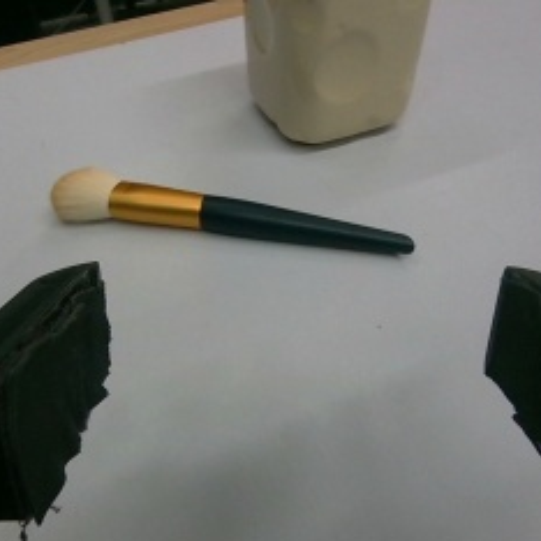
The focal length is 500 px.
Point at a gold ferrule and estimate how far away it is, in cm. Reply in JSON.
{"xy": [144, 202], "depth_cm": 24.3}
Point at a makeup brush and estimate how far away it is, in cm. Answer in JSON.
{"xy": [93, 195], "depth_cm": 24.4}
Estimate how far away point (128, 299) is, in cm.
21.9
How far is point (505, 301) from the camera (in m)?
0.09
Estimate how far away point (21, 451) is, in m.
0.07
